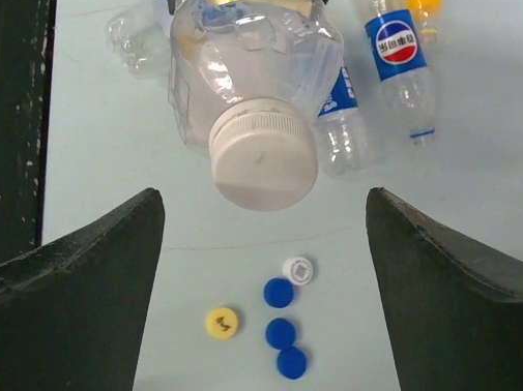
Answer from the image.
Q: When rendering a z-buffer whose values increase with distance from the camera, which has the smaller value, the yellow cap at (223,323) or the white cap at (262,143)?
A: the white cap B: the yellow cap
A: A
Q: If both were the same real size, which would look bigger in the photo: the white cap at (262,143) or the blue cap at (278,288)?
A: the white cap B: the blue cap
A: A
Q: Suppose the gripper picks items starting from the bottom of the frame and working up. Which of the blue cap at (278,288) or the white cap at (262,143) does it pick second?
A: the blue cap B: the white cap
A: B
